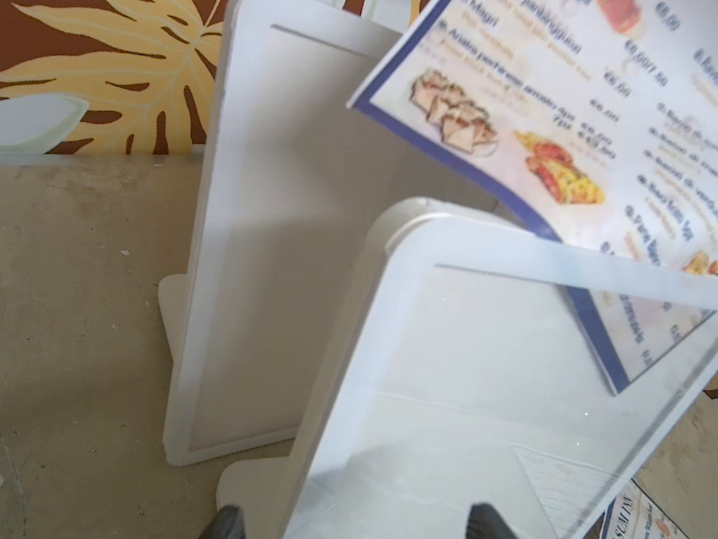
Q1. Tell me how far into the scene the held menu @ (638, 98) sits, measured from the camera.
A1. 136 mm

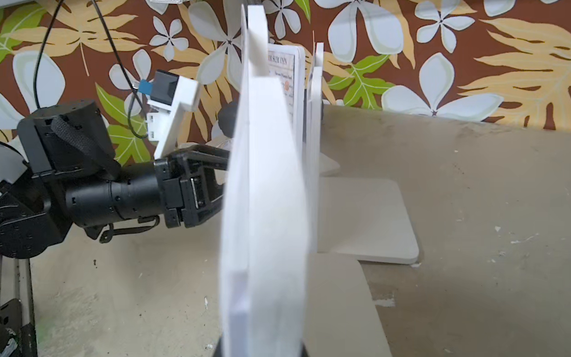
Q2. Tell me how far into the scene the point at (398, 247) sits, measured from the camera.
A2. 384 mm

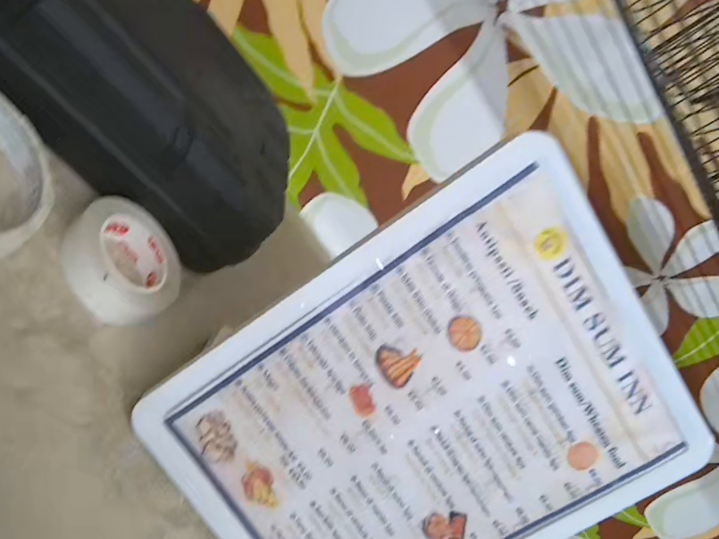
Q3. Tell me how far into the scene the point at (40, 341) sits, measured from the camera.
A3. 253 mm

